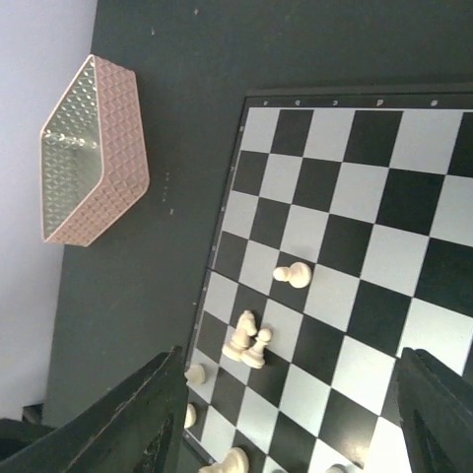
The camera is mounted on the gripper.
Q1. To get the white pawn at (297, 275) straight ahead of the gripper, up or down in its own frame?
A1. Down

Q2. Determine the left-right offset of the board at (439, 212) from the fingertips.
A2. 0.073 m right

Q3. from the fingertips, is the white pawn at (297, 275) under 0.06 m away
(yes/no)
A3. No

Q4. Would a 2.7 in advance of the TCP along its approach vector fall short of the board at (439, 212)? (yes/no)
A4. Yes

